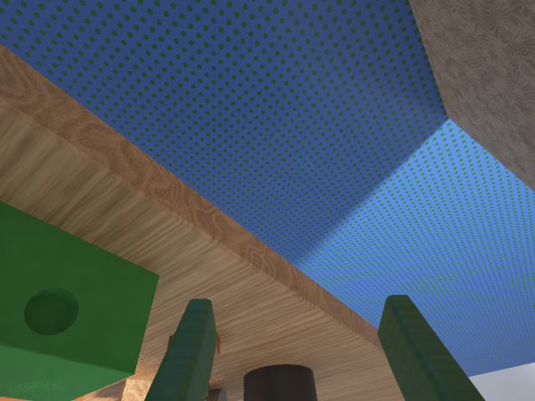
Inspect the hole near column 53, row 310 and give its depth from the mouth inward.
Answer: About 0.9 centimetres.
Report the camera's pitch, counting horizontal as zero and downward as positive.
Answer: About 47 degrees.
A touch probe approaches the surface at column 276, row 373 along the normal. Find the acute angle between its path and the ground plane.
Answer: About 0 degrees.
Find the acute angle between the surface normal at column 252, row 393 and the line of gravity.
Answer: About 89 degrees.
